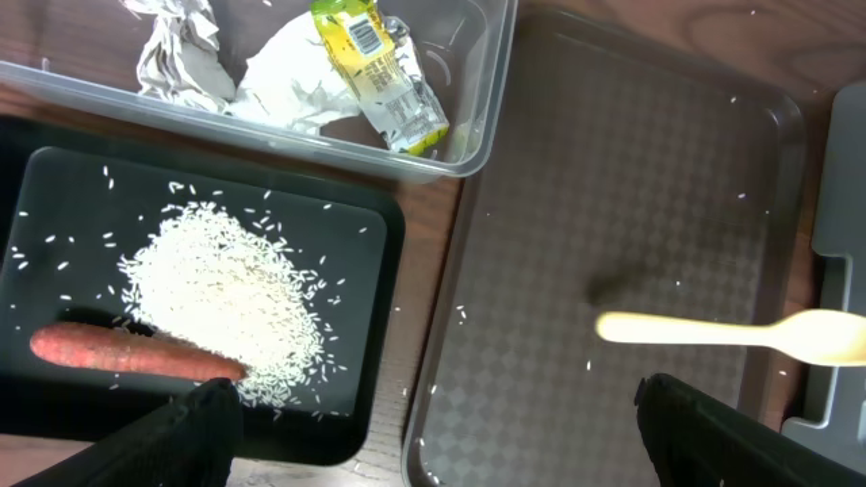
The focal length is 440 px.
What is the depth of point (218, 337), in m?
0.313
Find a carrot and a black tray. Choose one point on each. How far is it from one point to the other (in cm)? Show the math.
Carrot: pixel (79, 345), depth ≈ 28.1 cm
Black tray: pixel (61, 405), depth ≈ 29.5 cm
Difference across the image ≈ 5.0 cm
Depth difference = 29.5 - 28.1 = 1.4 cm
Total distance = √(difference across the image² + depth difference²) = √(5.0² + 1.4²) = 5.2 cm
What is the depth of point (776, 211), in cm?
39.7
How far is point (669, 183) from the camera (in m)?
0.381
